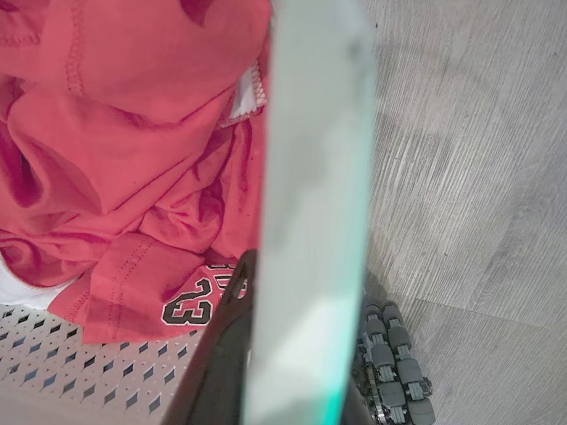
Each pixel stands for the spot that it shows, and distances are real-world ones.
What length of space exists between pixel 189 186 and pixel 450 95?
29.7 centimetres

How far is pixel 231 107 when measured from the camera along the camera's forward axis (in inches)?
5.79

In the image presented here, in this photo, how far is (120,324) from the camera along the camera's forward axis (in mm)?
166

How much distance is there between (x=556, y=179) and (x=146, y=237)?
0.415 meters

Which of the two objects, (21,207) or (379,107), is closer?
(21,207)

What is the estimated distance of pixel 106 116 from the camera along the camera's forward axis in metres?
0.128

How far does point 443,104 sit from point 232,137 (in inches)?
10.45

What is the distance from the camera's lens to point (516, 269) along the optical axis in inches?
14.83

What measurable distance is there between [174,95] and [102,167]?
52 millimetres

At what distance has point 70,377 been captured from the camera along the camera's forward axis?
183 mm

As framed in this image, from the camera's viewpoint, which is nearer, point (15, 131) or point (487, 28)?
point (15, 131)

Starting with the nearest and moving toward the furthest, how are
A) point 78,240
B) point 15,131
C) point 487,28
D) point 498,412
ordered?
point 15,131
point 78,240
point 487,28
point 498,412

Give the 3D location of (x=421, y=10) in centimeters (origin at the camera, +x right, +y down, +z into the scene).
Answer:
(13.6, -20.0, 30.1)

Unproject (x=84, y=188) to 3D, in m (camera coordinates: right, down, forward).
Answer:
(-0.103, -0.012, 0.150)

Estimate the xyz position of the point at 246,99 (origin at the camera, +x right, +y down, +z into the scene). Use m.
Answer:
(-0.018, -0.055, 0.146)

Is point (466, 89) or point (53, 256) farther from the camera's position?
point (466, 89)

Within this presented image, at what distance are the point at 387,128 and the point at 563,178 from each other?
0.196 meters

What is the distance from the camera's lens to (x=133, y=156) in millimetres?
138

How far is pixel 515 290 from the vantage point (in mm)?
384

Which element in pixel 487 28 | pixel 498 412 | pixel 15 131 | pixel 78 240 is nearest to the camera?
pixel 15 131

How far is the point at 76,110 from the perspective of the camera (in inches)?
4.90

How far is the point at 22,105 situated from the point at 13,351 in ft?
0.539

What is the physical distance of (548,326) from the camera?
1.288 feet
